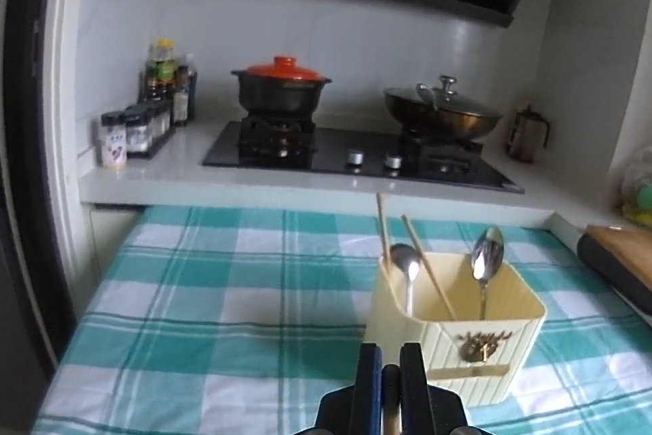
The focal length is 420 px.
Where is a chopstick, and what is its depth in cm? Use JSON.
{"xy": [421, 261], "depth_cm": 46.1}
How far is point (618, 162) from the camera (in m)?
1.001
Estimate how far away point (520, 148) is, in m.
1.331
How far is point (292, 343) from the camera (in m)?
0.477
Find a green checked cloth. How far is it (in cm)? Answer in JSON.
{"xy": [215, 334], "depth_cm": 46.2}
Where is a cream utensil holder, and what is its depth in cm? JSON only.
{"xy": [473, 358], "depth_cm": 38.7}
